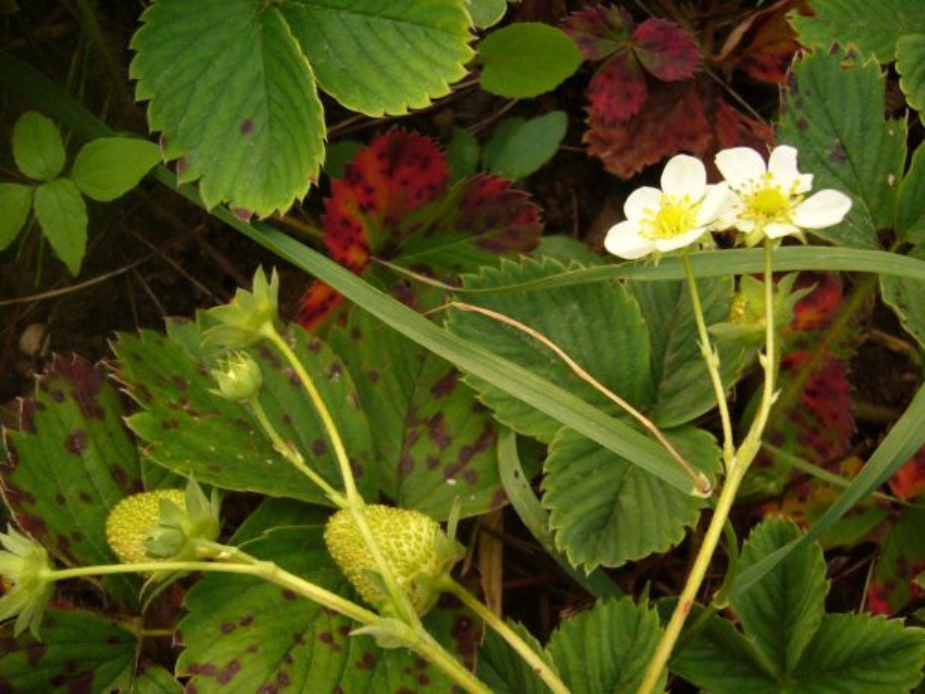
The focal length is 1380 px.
Query: I want to know how far the red leaf at pixel [381, 194] is from the camera. Report lengths in centimeters. Leave out the unit.
Result: 27.3
Query: What's the distance to the green stem at pixel [231, 567] from the camera position? Report lengths in centimeters. Leave out the unit.
Result: 20.4
Query: depth of the leaf with purple spot at pixel [230, 426]
Report lengths in centimeters. Leave out the unit.
Result: 24.6
